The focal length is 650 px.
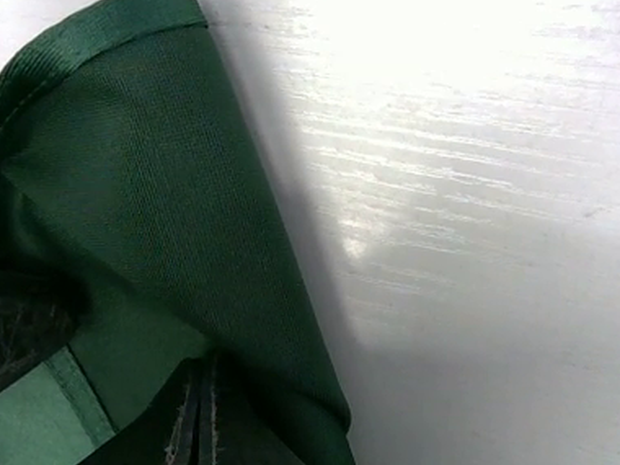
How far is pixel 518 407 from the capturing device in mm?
120

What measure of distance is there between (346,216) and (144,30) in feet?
0.167

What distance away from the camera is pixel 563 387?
0.116 m

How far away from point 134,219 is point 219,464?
5.8 cm

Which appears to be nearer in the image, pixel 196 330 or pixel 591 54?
pixel 591 54

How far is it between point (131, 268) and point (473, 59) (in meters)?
0.074

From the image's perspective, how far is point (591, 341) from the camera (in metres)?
0.112

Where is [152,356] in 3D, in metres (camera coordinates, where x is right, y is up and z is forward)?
(-0.038, -0.030, 0.150)

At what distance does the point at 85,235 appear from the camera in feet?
0.433

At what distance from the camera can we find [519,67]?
10.7cm

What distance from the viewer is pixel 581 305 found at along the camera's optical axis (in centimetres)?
11.2

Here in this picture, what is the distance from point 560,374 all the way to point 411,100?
0.054m

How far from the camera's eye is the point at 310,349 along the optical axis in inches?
5.00

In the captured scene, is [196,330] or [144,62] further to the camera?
[196,330]

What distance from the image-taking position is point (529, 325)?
116mm

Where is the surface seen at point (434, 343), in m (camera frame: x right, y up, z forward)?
(0.023, -0.021, 0.125)

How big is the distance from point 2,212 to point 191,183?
0.187 ft

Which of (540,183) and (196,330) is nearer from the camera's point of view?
(540,183)

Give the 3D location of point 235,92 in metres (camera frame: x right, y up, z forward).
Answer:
(-0.015, 0.028, 0.130)

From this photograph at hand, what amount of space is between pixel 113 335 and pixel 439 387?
78mm

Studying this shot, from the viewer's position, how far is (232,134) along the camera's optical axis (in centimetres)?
12.4
